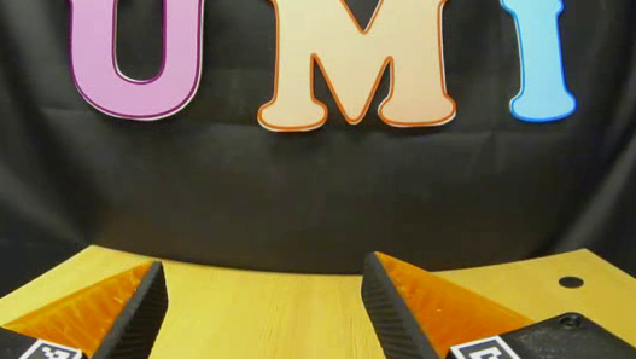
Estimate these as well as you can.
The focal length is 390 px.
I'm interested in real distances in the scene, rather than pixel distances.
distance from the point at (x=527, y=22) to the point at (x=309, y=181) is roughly 21.8in
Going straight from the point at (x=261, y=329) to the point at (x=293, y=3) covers 24.4in.
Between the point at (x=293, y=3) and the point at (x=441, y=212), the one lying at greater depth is the point at (x=441, y=212).
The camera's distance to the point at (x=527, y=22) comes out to 24.5in.
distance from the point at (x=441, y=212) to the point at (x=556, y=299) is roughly 12.5in
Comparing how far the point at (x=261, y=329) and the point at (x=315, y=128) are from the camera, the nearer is the point at (x=261, y=329).
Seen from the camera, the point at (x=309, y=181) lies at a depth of 27.6in.
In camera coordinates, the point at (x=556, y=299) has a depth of 23.3in.
